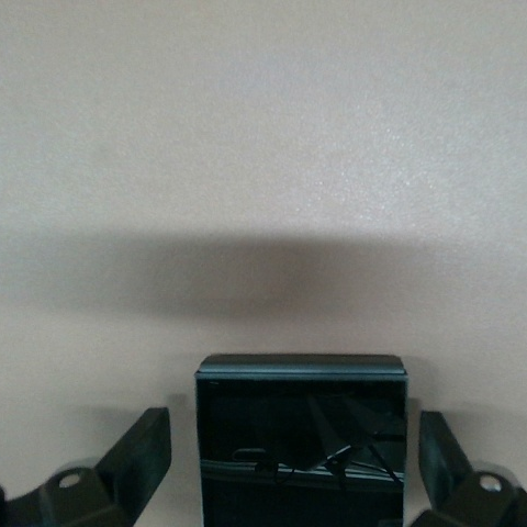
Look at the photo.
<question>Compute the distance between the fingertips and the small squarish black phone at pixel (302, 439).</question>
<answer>~23 mm</answer>
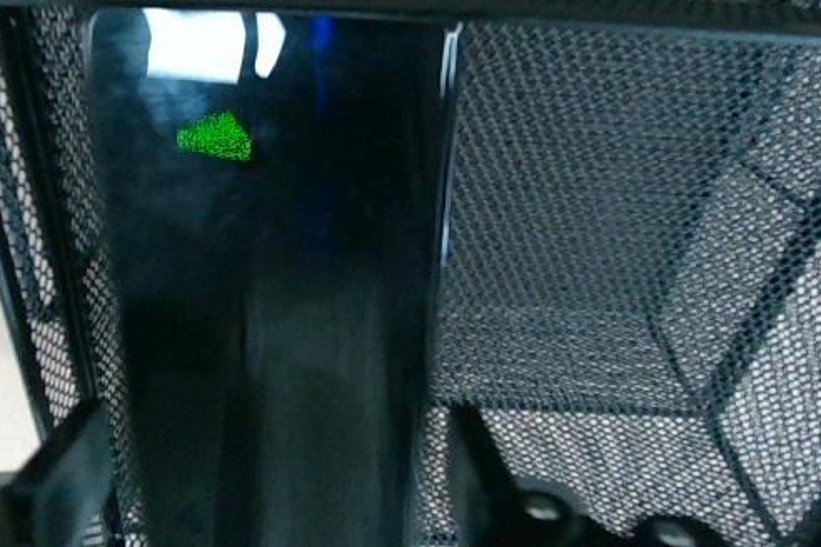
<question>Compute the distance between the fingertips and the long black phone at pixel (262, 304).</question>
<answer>~40 mm</answer>
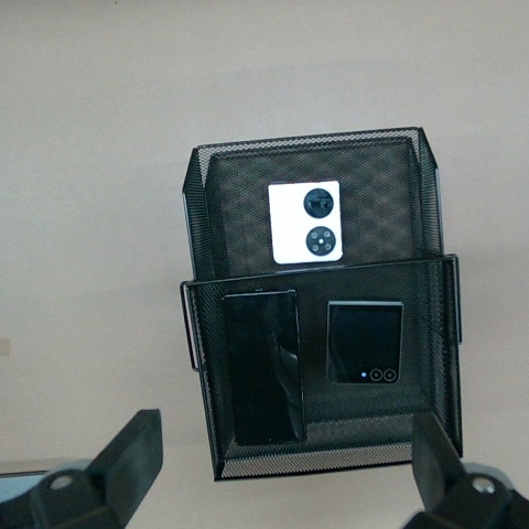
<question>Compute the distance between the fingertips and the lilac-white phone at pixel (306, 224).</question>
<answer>~309 mm</answer>
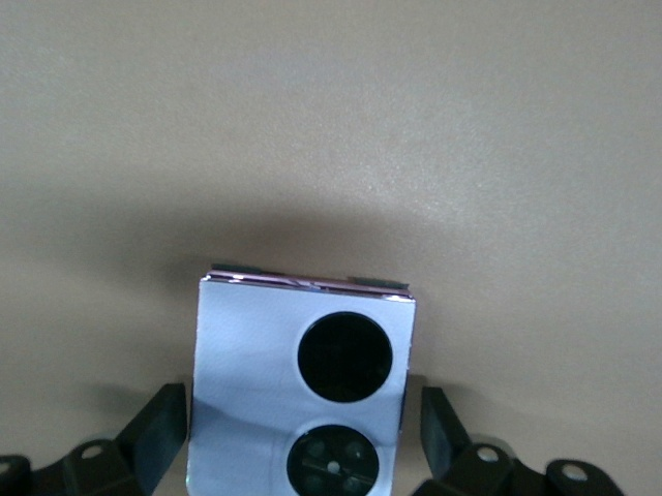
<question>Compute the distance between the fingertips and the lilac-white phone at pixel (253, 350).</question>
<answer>~43 mm</answer>
